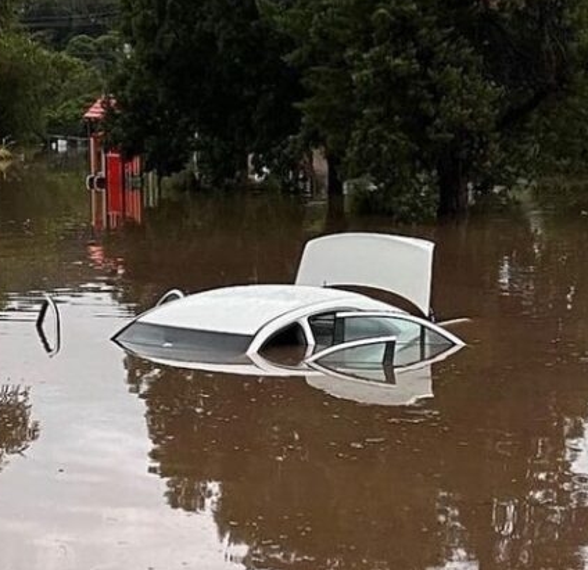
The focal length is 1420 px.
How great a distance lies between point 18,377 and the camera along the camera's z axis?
13.0 meters

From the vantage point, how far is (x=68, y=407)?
11689 millimetres

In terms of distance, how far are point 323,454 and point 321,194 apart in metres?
29.9

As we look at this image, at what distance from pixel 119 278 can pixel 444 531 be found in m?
13.3

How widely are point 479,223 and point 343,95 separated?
13.2ft

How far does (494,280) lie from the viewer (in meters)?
21.2

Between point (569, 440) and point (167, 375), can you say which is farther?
point (167, 375)

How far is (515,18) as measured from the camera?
2966 centimetres

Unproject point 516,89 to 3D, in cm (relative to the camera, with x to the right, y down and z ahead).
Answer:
(461, -408, 3032)

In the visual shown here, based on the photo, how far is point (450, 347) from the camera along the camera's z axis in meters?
14.8

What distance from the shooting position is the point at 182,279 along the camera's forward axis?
2104 cm

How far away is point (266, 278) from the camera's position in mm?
21271

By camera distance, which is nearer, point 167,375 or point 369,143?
point 167,375

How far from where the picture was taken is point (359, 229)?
28905mm

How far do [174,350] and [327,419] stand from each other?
3060 millimetres

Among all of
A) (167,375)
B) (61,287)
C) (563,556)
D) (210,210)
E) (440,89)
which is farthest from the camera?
(210,210)

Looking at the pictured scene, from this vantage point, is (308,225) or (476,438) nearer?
(476,438)

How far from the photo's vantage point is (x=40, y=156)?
7429cm

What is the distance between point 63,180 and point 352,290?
33.0 m

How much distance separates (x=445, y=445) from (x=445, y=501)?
5.00 ft

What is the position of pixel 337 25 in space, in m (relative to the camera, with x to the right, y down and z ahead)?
(0.87, -5.30, 29.34)

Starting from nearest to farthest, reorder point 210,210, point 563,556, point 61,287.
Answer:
point 563,556 → point 61,287 → point 210,210

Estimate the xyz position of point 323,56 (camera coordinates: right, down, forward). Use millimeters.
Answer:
(632, -5014, 31394)
